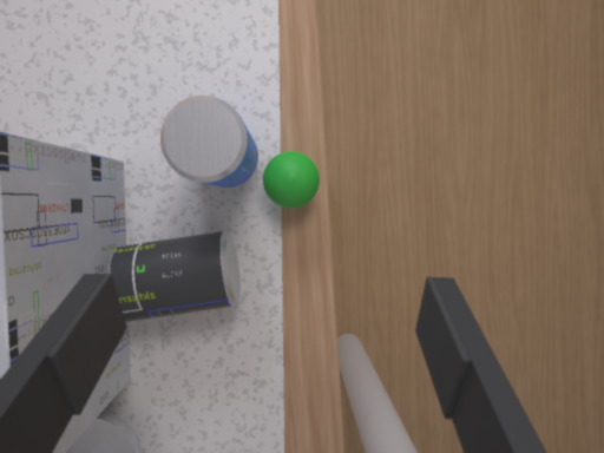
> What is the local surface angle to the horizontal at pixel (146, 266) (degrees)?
29
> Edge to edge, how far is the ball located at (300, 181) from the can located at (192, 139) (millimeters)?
11
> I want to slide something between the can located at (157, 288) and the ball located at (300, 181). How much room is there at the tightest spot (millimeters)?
53
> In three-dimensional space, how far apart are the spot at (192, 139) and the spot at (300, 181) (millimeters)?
110
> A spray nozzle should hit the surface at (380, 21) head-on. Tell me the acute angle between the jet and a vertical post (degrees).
0
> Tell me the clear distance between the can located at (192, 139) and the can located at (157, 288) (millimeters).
43
